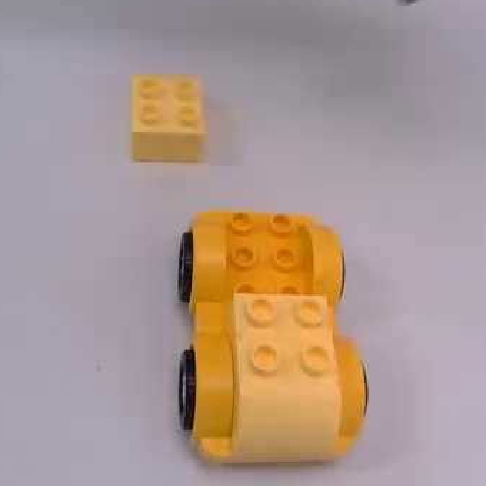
From the camera's view, the space between the pale yellow block seen at 286,379 and the studded yellow block seen at 166,103 lies on which side of the pale yellow block seen at 286,379, right or left?
left
A person faces the camera. To push the studded yellow block seen at 166,103 toward the pale yellow block seen at 286,379, which way should they slide it, their right or left?
left
Lowering the maximum range of a depth filter until one of the pale yellow block seen at 286,379 or the studded yellow block seen at 166,103 is dropped, which goes first?
the studded yellow block
If the picture loses rows of pixels from its bottom, does the pale yellow block seen at 286,379 outlast the studded yellow block seen at 166,103?
no
